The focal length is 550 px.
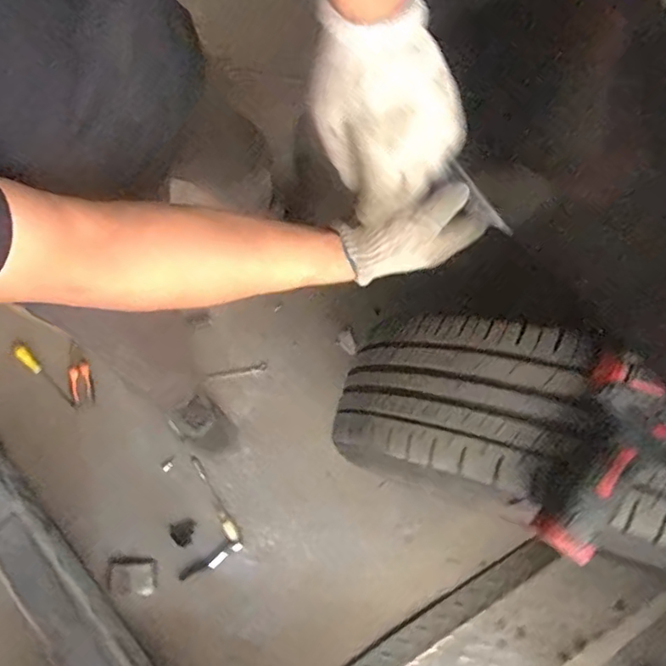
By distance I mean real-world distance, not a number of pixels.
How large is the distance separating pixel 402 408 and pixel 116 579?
79.1cm

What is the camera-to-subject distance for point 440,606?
1.138m

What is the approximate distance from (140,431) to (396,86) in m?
1.096

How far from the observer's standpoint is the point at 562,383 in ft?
1.860

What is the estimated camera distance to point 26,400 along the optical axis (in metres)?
1.208

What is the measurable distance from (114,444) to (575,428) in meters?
1.015

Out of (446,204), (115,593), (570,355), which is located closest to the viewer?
(446,204)

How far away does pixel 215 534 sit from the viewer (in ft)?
3.793

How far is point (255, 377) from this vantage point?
4.187 ft

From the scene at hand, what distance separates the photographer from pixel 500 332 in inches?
24.70

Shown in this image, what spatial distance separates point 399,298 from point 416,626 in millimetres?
692

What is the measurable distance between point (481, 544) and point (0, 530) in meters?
0.988

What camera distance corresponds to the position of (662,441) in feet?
1.660

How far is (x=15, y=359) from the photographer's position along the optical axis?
1.229m

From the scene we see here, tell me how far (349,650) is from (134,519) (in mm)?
524

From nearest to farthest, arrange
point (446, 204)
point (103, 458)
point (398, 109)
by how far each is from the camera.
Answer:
point (398, 109) → point (446, 204) → point (103, 458)

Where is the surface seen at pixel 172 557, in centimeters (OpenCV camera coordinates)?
(-33.6, 47.1, 113.8)

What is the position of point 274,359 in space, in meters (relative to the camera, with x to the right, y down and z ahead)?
(-0.139, 0.063, 1.305)

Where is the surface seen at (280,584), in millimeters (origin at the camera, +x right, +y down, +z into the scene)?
(-110, 523, 1142)

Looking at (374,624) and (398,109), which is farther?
(374,624)

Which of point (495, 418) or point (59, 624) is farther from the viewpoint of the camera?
point (59, 624)

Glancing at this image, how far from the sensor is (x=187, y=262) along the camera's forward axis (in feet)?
1.315

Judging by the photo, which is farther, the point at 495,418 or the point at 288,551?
the point at 288,551
